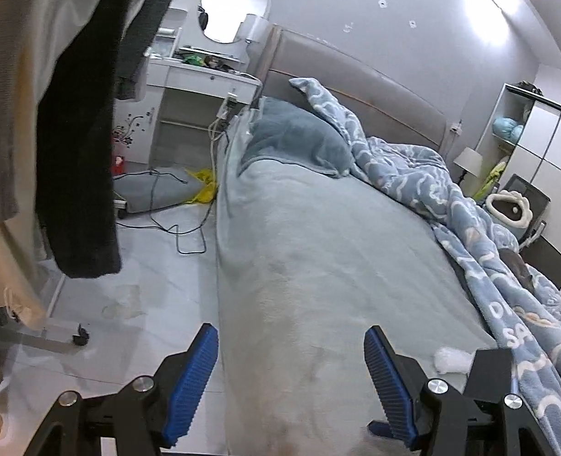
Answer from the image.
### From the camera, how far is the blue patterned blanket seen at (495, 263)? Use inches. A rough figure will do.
about 23 inches

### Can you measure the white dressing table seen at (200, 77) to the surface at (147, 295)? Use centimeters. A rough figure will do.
about 109 centimeters

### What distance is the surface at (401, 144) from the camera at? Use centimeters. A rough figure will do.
about 168 centimeters

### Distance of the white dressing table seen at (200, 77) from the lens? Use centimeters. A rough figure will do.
about 126 centimeters

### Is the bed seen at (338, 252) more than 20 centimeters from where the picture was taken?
yep

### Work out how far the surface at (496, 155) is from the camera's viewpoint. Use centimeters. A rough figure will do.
about 224 centimeters

